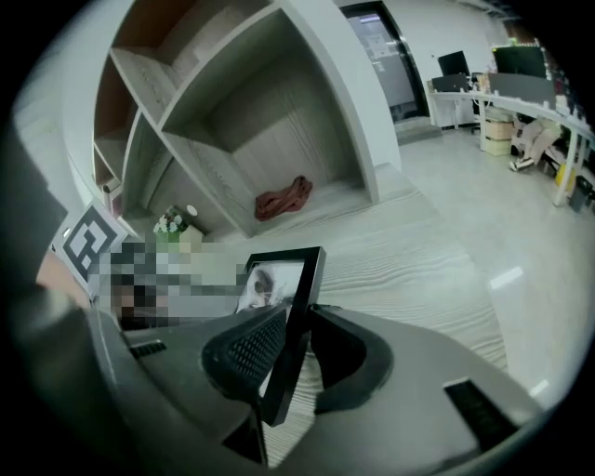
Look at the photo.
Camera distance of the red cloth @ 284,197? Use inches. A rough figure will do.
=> 12in.
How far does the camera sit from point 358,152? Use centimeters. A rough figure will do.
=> 16cm.
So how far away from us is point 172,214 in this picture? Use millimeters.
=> 445mm.
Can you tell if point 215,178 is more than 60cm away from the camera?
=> No.
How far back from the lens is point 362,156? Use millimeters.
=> 153mm.
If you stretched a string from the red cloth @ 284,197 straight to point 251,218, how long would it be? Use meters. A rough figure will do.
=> 0.09m.
